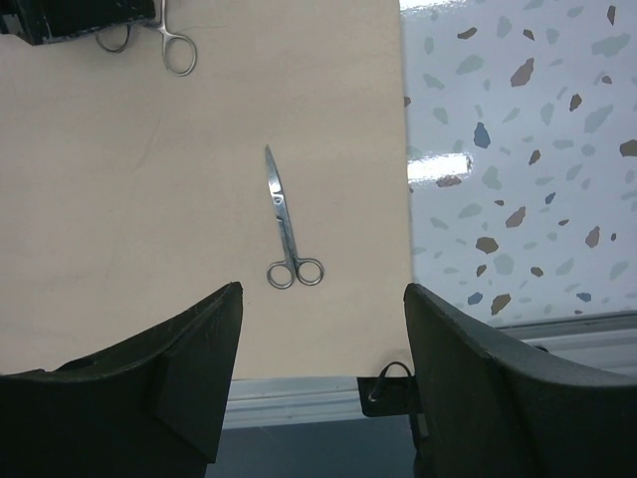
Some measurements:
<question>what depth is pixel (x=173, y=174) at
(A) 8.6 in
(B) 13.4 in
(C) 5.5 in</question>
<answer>B</answer>
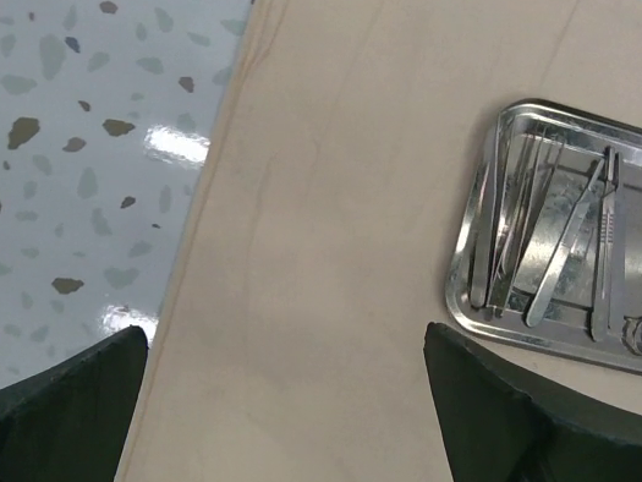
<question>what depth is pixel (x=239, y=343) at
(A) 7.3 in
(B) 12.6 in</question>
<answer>B</answer>
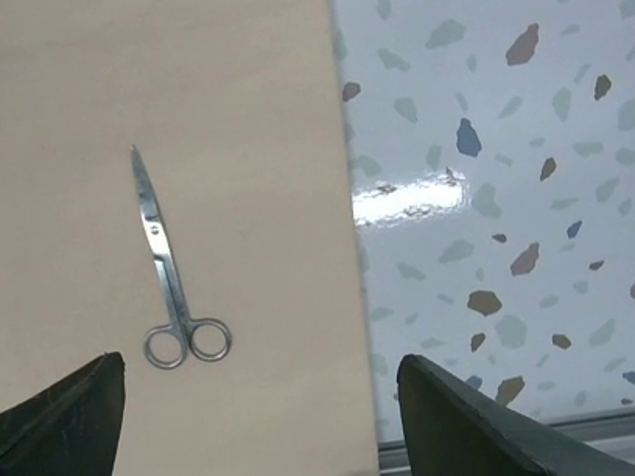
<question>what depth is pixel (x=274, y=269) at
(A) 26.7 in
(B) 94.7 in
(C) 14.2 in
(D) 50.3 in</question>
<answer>C</answer>
